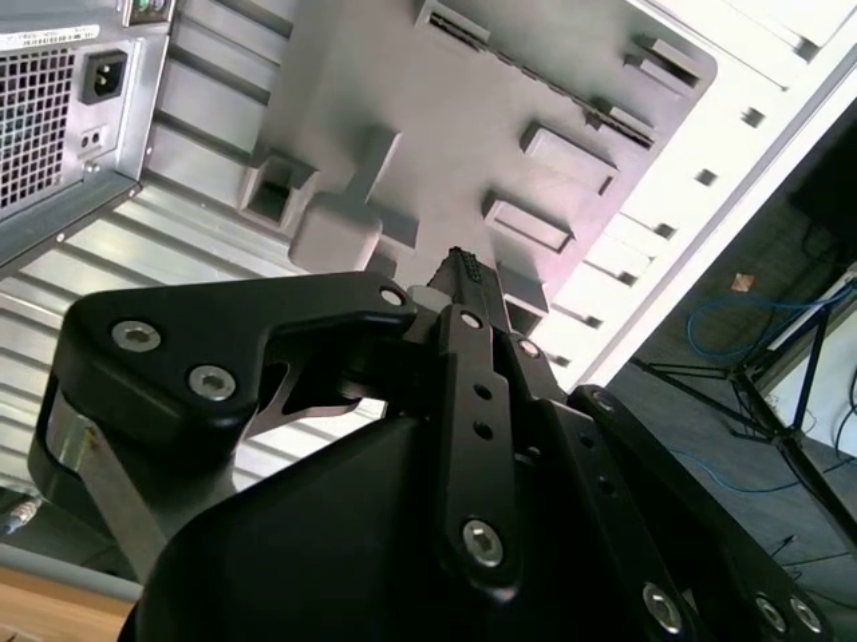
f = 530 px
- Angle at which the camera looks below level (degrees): 55
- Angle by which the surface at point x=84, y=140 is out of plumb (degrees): 1
